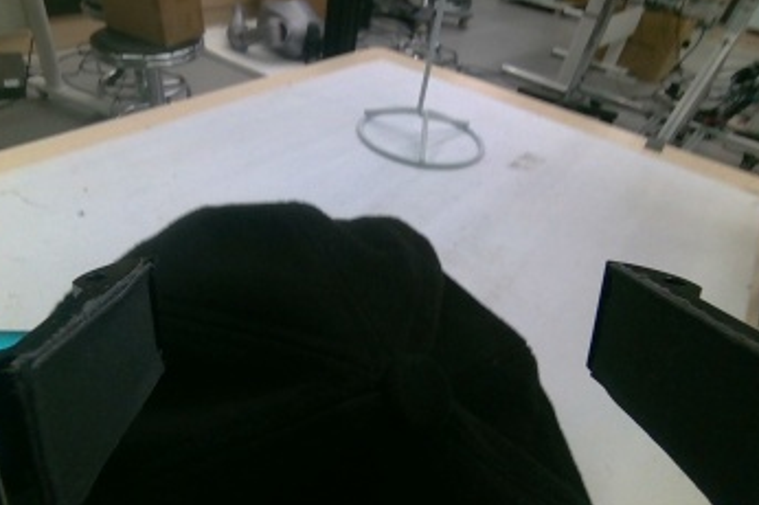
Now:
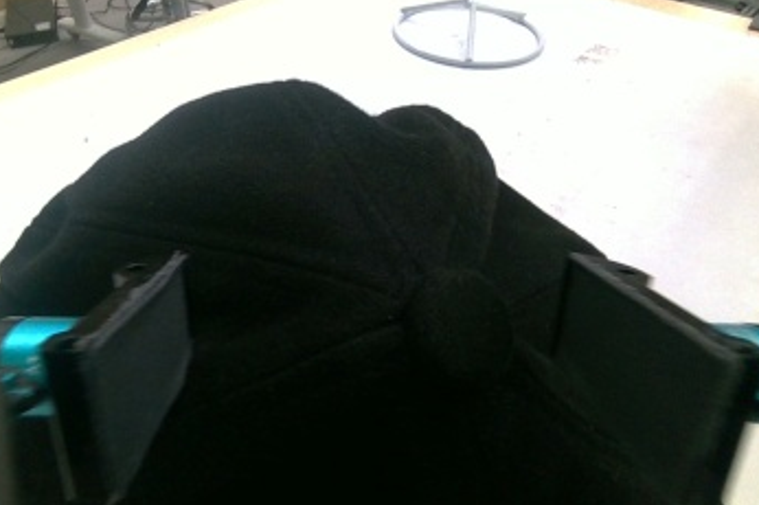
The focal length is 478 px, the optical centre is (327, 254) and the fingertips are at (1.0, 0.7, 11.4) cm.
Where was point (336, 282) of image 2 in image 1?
[335, 361]
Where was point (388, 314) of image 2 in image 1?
[370, 383]
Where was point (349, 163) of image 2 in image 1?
[340, 273]
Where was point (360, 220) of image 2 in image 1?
[350, 317]
